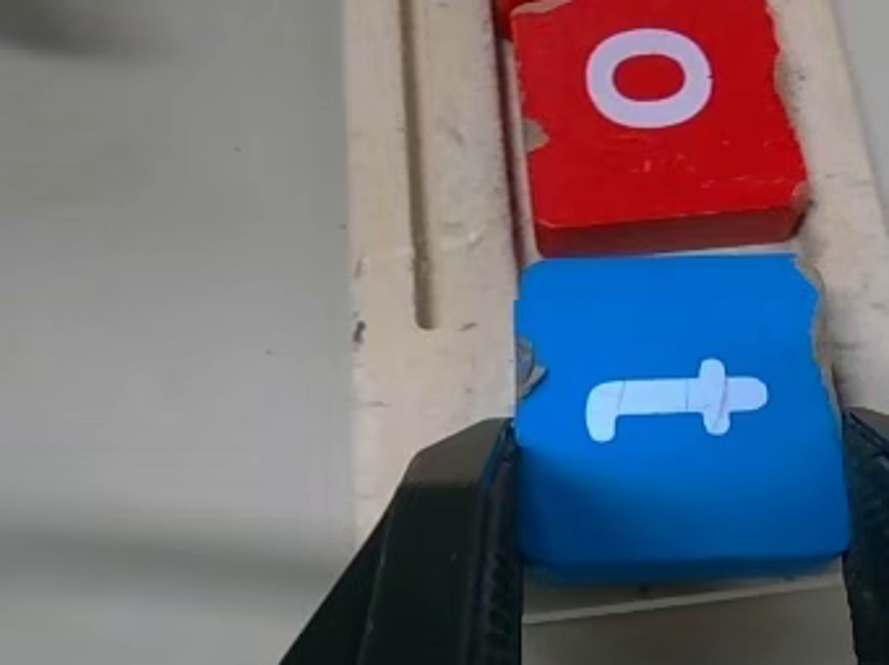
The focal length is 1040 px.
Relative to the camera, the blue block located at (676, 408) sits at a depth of 0.094 metres.
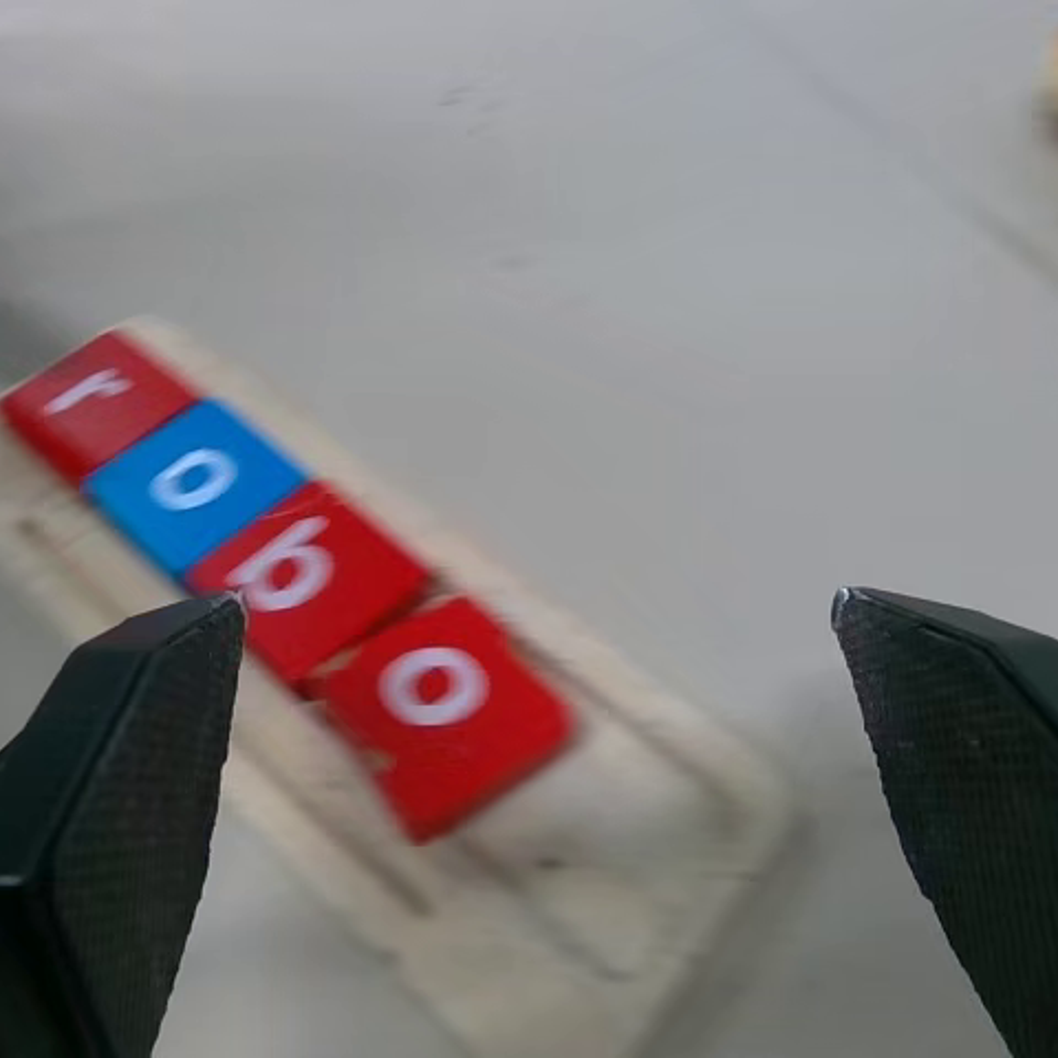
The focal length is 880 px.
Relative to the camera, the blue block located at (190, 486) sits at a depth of 0.155 metres.
